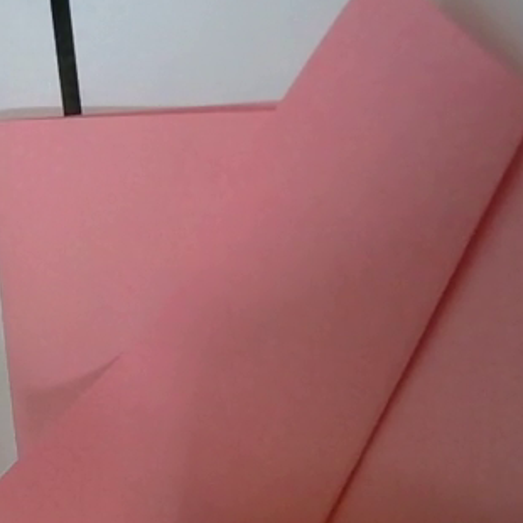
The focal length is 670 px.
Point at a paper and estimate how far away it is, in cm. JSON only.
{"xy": [215, 442], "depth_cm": 8.2}
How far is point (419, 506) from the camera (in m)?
0.066
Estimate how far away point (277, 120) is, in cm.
6.5
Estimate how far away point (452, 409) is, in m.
0.061
